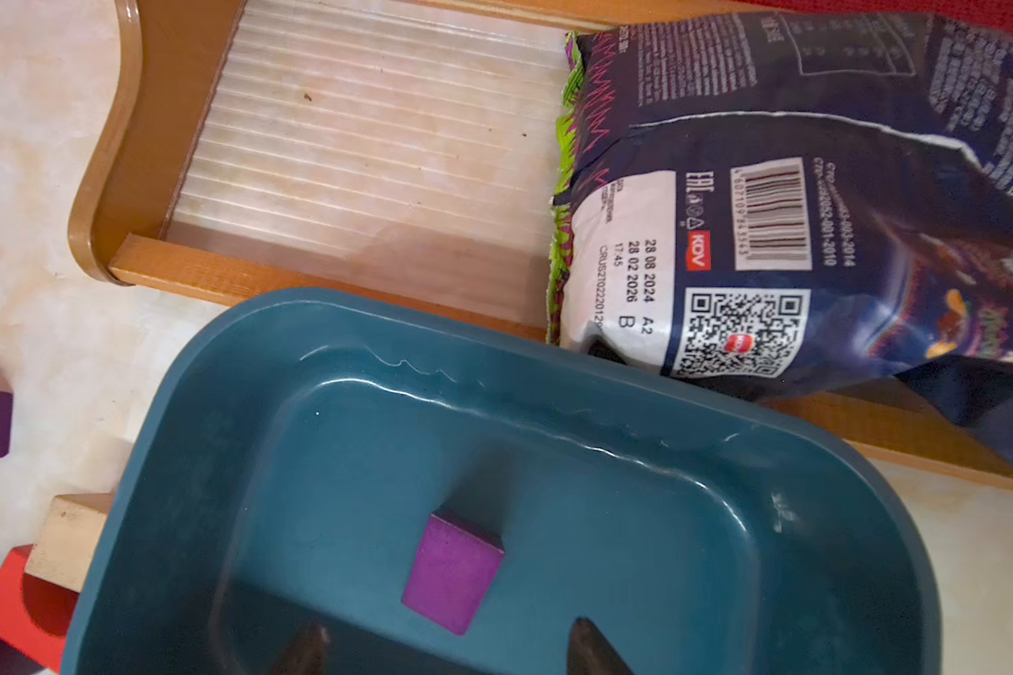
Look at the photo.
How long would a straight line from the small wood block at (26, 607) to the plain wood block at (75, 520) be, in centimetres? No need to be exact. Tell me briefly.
Best guess: 4 cm.
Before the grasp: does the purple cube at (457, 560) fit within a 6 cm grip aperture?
yes
